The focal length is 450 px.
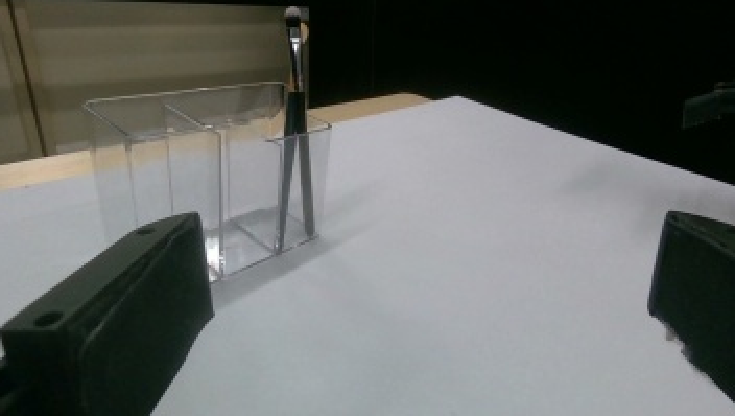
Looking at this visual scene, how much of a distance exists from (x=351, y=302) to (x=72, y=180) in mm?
253

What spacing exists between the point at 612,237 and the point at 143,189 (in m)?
0.37

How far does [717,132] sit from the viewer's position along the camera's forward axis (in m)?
1.00

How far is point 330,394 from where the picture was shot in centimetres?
22.2

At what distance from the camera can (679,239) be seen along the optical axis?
0.08 meters

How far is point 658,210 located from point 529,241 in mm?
186

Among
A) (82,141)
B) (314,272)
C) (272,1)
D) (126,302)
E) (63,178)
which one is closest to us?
(126,302)

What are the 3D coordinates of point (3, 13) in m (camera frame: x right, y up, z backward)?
(-0.911, 0.487, -1.154)

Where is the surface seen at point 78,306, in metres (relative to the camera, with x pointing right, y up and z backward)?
(-0.037, -0.013, -0.060)

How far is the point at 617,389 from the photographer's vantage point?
0.24 metres

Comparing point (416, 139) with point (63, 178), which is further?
point (416, 139)

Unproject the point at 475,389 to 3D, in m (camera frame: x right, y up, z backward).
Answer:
(0.056, -0.094, -0.234)

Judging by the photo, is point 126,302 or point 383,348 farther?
point 383,348

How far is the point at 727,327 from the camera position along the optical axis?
2.83 inches

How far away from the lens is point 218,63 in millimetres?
1703

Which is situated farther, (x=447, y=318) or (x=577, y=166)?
(x=577, y=166)

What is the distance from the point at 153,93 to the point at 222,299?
1.50 m

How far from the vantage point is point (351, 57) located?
1.58 meters

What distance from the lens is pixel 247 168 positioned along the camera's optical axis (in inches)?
10.31

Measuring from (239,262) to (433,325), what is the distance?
126 millimetres

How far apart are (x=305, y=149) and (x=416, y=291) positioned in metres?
0.12

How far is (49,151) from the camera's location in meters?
1.38

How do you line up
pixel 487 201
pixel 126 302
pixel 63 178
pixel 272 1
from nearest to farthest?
1. pixel 126 302
2. pixel 63 178
3. pixel 487 201
4. pixel 272 1
